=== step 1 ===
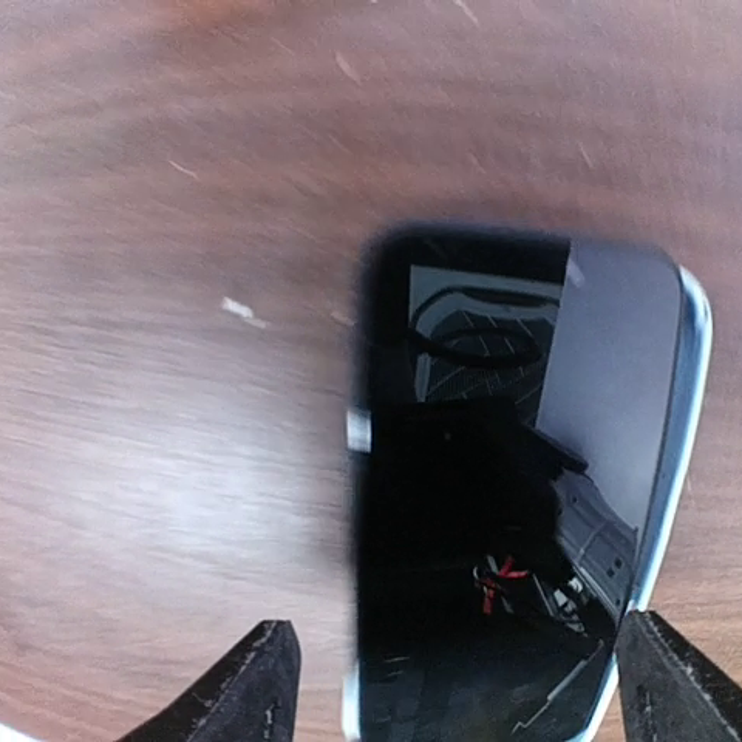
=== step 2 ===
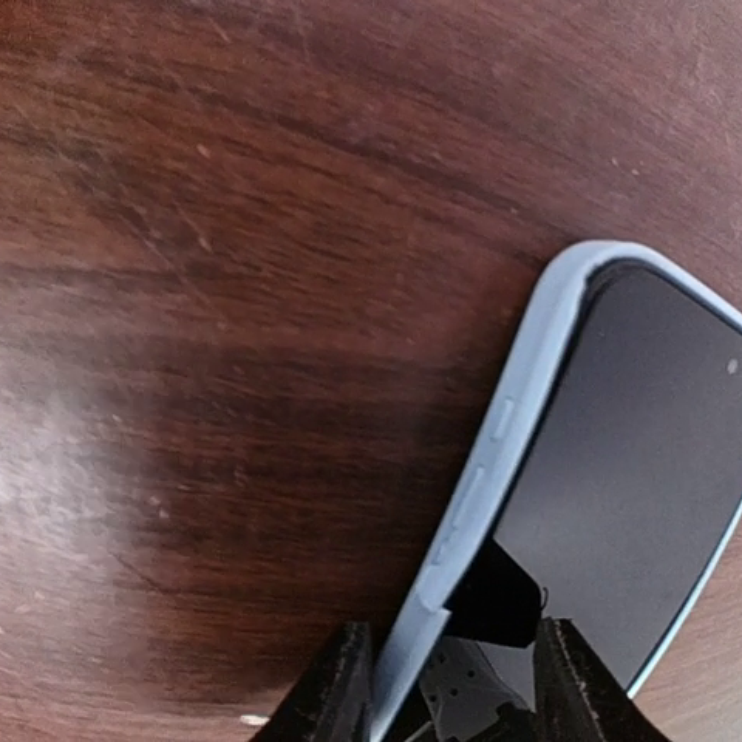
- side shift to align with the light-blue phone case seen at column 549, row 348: 14 millimeters right
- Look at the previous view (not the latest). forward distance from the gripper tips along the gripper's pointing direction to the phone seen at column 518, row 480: 45 millimeters
